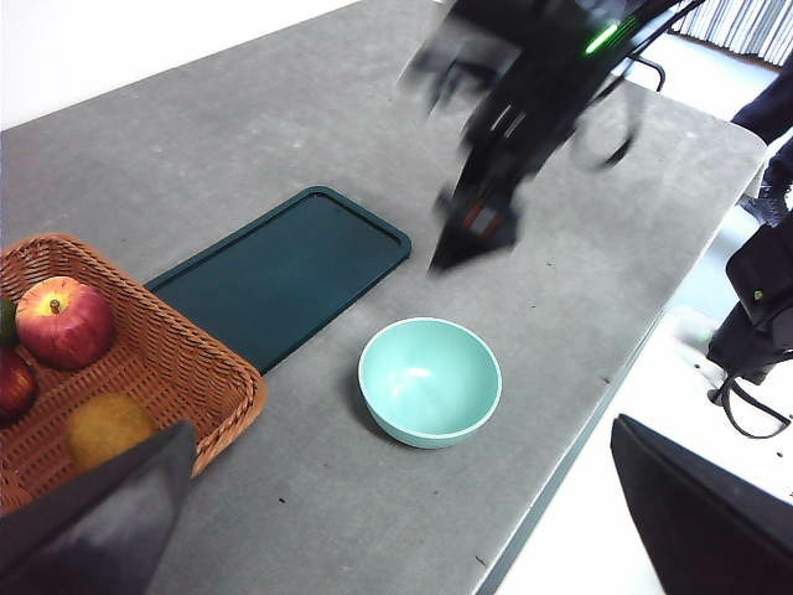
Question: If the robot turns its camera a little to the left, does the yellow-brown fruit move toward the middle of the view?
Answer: yes

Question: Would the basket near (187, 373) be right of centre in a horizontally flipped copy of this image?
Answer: yes

